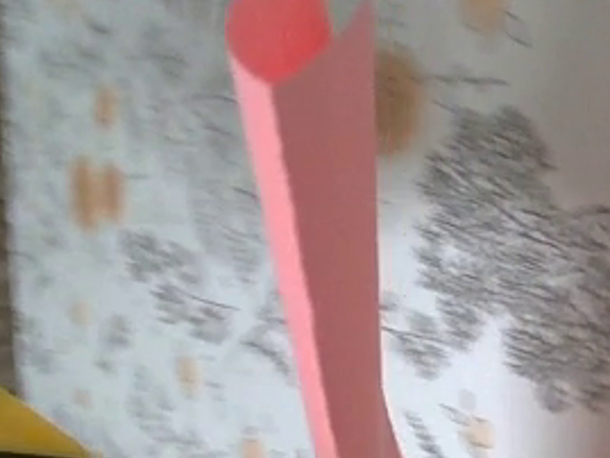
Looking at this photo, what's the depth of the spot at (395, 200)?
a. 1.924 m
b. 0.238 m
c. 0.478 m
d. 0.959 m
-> b
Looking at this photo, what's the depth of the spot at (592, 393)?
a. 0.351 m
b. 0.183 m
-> b
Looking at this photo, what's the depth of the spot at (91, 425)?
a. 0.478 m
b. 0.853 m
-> a
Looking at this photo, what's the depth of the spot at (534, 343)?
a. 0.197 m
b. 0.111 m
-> a
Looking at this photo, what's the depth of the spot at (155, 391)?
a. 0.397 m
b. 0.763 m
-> a
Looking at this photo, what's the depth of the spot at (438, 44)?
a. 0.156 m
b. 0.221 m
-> b
